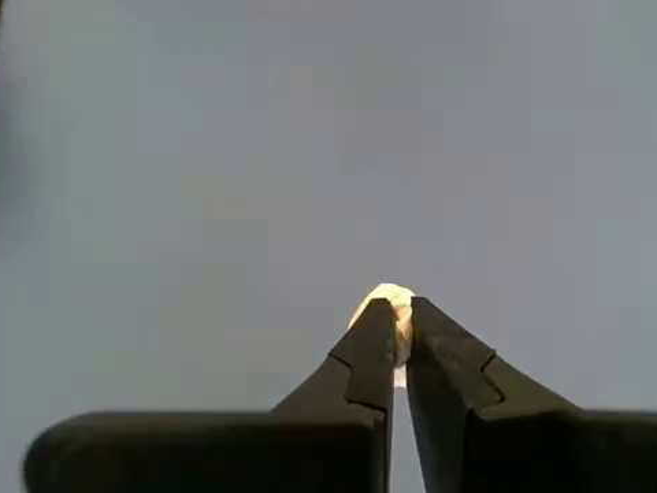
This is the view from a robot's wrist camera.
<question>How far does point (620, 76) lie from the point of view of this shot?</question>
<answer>11.9 inches</answer>
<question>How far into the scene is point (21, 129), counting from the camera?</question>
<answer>11.1 inches</answer>
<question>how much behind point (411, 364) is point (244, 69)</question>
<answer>8.0 inches</answer>
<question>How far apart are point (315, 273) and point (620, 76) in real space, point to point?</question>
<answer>10.2 inches</answer>
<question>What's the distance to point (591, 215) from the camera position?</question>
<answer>10.9 inches</answer>
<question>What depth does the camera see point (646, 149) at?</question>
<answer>11.4 inches</answer>
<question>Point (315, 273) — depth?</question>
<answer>10.3 inches</answer>
